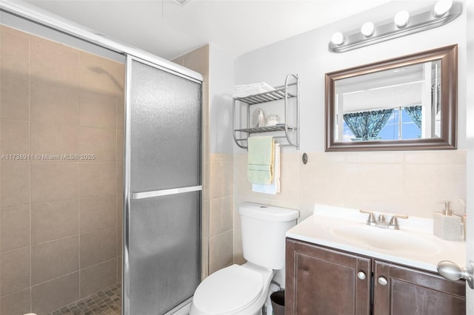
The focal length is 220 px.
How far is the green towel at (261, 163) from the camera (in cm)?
170.5
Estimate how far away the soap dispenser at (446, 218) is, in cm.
110.1
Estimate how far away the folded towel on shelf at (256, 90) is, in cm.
169.1
